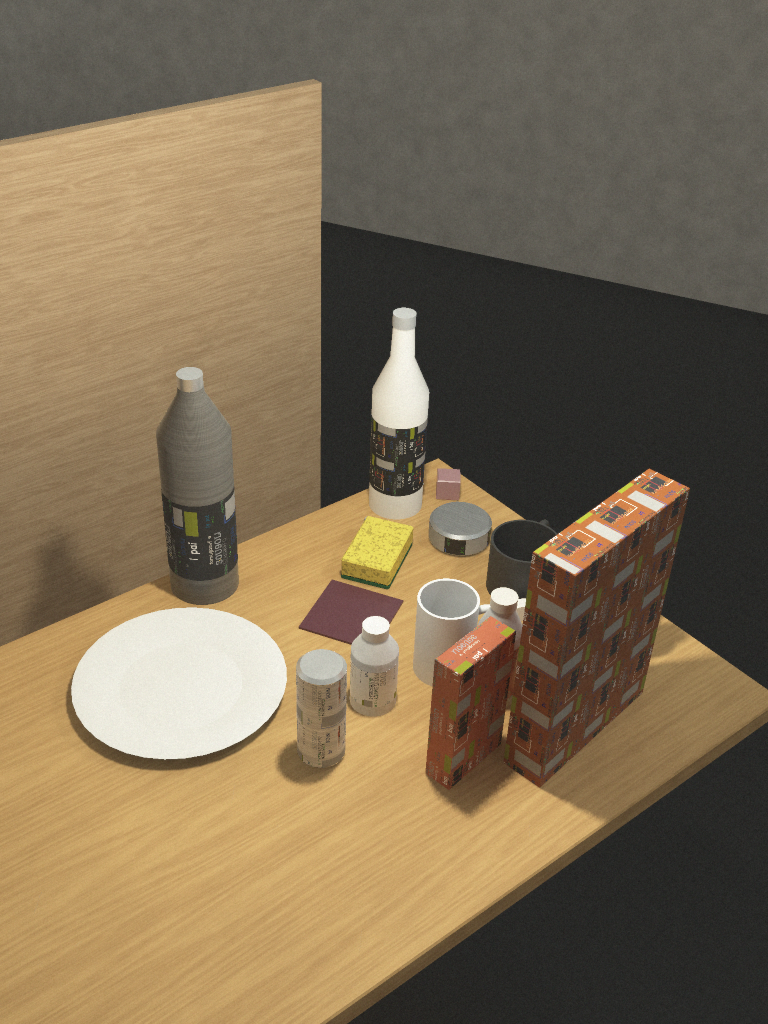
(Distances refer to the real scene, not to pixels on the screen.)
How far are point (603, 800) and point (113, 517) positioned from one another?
0.935 meters

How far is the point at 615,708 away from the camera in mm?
1339

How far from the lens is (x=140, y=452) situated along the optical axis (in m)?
1.818

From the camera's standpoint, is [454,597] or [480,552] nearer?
[454,597]

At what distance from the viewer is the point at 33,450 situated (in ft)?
5.549

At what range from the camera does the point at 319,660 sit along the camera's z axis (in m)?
1.223

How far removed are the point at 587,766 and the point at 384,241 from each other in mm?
3476

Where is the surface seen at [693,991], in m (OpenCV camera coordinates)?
(0.534, 0.827, 2.026)

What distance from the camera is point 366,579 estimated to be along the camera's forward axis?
5.003 feet

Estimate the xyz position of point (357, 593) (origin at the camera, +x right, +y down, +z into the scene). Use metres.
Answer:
(-0.034, 0.105, 1.511)

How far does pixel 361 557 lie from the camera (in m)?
1.524

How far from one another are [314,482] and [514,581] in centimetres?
70.2

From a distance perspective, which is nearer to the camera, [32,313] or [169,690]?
[169,690]

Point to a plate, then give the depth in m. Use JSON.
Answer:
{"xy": [179, 683], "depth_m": 1.370}

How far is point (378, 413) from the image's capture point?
155.8 centimetres

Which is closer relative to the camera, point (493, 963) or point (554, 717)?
point (554, 717)

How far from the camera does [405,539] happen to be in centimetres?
155.8

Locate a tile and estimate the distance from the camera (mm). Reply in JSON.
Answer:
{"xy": [347, 611], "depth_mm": 1482}

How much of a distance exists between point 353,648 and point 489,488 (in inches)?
76.35
